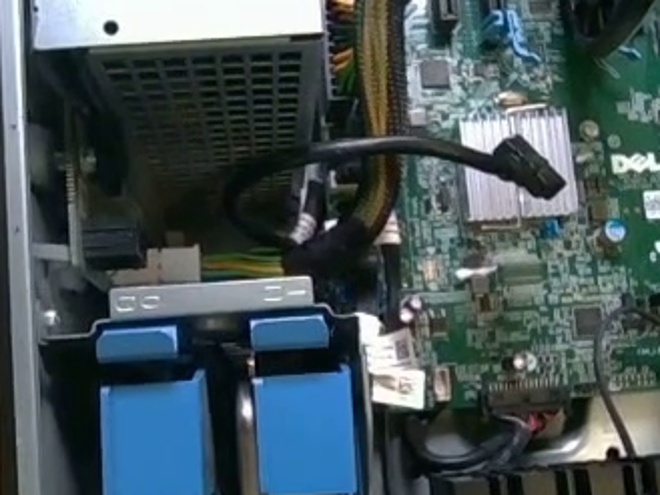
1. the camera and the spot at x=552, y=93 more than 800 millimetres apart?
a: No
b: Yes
a
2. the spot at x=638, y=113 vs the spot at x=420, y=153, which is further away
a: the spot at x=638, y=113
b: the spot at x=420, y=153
a
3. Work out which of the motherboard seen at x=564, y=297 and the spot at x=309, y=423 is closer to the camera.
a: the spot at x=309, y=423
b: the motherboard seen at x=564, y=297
a
